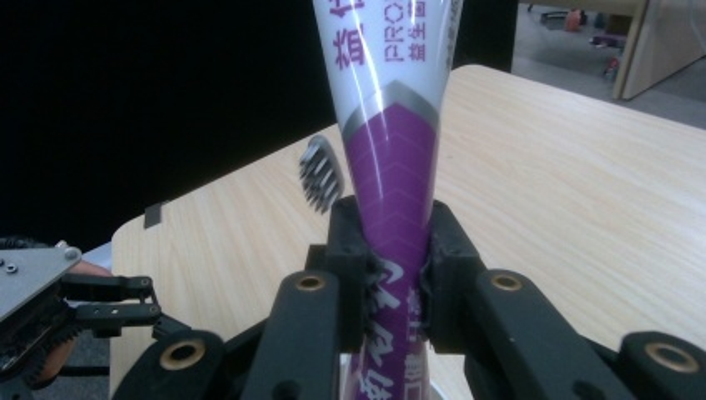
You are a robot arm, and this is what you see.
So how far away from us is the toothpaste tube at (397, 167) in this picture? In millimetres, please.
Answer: 78 mm.
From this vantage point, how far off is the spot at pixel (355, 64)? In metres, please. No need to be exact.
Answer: 0.08 m.
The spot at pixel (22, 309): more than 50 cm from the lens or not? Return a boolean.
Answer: False
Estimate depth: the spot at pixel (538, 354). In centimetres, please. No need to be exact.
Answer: 5 cm.
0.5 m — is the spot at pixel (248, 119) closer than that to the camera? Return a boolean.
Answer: False
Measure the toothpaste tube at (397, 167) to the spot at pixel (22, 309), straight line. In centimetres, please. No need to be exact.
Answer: 23 cm.
